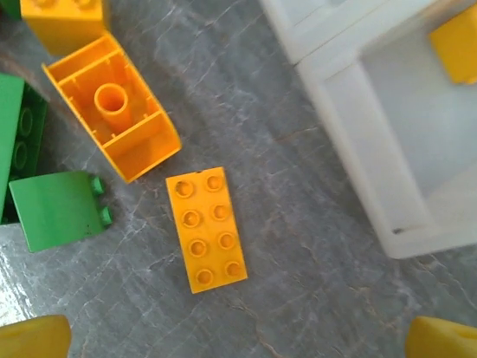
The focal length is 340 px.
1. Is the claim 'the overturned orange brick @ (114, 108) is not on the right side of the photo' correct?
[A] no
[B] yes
B
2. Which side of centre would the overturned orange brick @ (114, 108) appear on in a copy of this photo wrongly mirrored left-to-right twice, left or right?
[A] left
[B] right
A
